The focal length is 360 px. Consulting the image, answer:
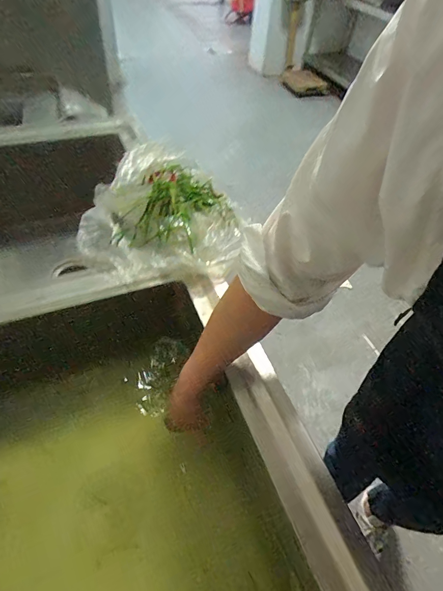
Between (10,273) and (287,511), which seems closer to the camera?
(287,511)

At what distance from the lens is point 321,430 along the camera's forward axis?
1.51 meters

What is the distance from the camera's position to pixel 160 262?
0.63 metres

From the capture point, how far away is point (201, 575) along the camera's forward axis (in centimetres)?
51.8

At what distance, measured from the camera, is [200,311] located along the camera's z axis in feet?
2.17

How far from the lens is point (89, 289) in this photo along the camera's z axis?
62.7cm

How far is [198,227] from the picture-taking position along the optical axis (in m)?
0.68

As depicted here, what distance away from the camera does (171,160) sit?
0.90 metres

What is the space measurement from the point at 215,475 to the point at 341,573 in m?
0.22

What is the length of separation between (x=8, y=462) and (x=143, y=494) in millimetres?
218

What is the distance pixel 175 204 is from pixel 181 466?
485mm

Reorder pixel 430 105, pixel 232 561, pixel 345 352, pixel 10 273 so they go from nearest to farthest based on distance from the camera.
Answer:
pixel 430 105
pixel 232 561
pixel 10 273
pixel 345 352

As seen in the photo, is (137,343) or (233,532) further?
(137,343)

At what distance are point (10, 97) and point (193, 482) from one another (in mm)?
1107

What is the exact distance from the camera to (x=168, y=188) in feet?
2.41

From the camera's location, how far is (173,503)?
1.893ft

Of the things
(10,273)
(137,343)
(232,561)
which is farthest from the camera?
(10,273)

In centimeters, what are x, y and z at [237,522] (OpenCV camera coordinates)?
(2.6, 36.2, 56.5)

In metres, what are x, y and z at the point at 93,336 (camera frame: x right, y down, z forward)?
(-0.228, 0.073, 0.635)

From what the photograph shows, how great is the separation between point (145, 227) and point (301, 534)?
58.5 cm

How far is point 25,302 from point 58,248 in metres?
0.55

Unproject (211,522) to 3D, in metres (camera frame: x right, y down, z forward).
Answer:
(-0.017, 0.360, 0.564)

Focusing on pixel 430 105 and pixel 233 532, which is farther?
pixel 233 532
